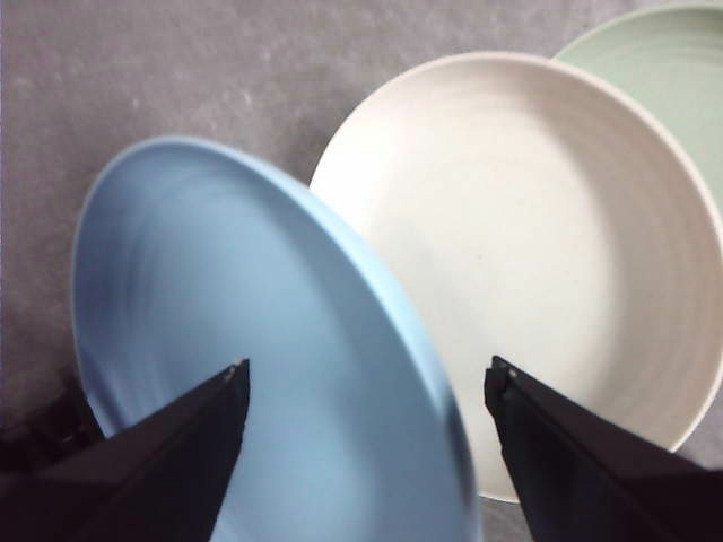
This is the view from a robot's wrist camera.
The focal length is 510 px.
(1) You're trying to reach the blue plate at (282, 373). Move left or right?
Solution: Left, that's it.
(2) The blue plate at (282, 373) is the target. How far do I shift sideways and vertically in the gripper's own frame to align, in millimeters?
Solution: Shift 31 mm to the left and 28 mm down.
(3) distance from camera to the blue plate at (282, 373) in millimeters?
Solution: Looks like 185 mm.
